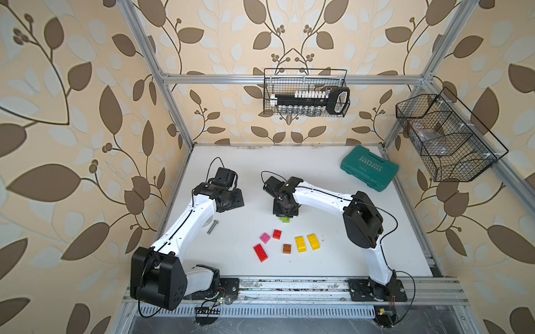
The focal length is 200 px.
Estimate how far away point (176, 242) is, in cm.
44.3
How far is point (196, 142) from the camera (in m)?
1.265
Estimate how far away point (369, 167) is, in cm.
105.7
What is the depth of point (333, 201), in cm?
55.9
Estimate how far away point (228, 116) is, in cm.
110.5
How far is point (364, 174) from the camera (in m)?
1.031
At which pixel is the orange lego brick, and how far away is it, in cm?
(286, 248), 83.5 cm
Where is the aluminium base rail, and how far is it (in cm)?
(259, 297), 74.3 cm
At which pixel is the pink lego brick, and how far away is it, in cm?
(265, 238), 86.5 cm
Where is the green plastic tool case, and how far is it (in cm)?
(371, 169), 105.1 cm
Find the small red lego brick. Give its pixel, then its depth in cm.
(276, 234), 87.1 cm
